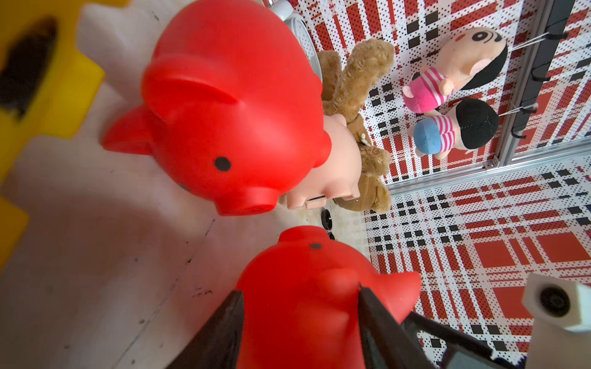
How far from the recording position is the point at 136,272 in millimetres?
108

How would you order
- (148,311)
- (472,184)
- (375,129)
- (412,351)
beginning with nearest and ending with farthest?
(412,351) < (148,311) < (375,129) < (472,184)

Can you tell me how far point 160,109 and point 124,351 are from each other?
0.106 meters

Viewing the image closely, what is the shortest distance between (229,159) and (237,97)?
26 mm

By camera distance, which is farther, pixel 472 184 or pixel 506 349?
pixel 472 184

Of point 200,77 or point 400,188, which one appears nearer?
point 200,77

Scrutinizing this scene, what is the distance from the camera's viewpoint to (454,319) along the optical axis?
0.567 meters

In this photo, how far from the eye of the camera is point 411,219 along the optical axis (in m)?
0.757

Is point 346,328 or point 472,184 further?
point 472,184

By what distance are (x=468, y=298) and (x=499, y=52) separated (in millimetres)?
572

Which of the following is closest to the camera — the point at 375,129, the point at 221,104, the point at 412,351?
the point at 412,351

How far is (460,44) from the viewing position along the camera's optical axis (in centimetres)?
38.4

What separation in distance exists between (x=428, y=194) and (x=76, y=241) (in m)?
0.896

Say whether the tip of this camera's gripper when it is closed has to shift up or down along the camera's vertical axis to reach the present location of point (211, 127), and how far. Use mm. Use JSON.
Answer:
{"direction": "up", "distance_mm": 72}

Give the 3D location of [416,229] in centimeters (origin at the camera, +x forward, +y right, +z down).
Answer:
(73.3, 42.0, 15.4)

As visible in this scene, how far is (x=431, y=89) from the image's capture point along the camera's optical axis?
41.6 centimetres

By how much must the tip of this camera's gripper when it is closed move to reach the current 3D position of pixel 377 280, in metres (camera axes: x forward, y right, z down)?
(0.014, 0.042, -0.002)

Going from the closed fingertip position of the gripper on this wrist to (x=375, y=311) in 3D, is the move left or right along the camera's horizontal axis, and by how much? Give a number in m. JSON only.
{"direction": "right", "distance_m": 0.029}

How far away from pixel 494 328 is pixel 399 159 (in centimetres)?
49.3

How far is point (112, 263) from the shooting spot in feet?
0.329

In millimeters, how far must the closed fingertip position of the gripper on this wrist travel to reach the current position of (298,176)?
61

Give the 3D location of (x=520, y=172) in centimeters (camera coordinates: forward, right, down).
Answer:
(66.6, 71.7, -3.1)

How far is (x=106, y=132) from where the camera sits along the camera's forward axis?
0.110 m

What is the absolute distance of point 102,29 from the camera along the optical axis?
0.120 metres

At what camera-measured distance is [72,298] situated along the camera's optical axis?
0.086 m

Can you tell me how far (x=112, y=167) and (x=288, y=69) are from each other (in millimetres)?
104

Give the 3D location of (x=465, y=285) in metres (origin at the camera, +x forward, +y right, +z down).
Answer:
(0.593, 0.481, 0.276)
